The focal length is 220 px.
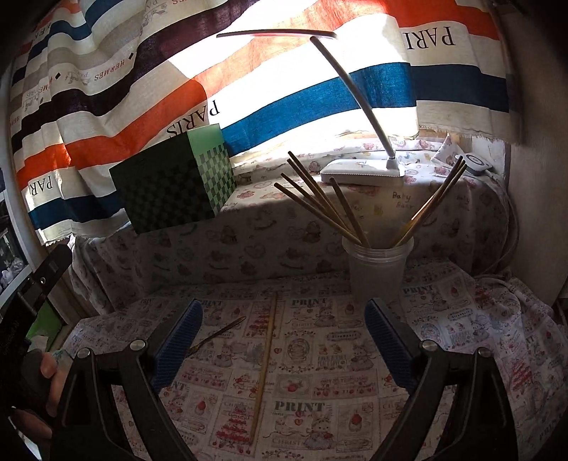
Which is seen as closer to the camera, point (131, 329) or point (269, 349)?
point (269, 349)

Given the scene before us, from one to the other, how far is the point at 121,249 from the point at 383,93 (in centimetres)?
56.6

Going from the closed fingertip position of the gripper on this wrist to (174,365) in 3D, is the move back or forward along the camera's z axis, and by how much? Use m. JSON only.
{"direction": "back", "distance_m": 0.057}

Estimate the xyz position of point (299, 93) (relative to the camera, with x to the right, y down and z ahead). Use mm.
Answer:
(26, -256, 320)

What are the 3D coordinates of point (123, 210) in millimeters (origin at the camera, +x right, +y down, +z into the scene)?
(-368, -67, 395)

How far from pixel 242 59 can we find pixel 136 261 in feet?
1.530

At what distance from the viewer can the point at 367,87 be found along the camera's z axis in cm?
23.9

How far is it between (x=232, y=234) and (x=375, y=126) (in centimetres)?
27.3

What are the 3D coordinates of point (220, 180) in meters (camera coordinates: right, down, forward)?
(-0.103, -0.096, 0.336)

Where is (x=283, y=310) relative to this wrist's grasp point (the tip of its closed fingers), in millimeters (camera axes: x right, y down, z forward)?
(-2, 71, 190)

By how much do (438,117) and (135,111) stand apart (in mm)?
529

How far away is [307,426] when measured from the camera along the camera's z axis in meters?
0.161

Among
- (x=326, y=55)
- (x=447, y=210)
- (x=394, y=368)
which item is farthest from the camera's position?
(x=447, y=210)

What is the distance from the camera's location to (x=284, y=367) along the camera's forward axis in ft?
0.765

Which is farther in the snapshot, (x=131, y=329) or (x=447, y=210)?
(x=131, y=329)

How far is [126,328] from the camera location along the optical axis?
33.0cm

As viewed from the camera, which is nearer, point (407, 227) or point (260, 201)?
point (407, 227)

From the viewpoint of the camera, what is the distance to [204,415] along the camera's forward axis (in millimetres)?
180

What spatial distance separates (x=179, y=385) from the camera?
21.9 centimetres

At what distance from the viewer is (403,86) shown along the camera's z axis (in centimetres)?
19.8

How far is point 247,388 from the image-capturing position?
0.696 ft

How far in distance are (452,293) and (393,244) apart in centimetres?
14.8

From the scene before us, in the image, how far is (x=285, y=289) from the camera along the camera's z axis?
360mm

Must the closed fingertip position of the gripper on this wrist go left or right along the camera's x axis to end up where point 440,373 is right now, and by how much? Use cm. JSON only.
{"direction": "right", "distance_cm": 5.2}

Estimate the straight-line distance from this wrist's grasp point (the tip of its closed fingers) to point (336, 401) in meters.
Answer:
0.156

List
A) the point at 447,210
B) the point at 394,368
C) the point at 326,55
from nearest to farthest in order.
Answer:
1. the point at 394,368
2. the point at 326,55
3. the point at 447,210

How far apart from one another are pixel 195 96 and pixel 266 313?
42.5 centimetres
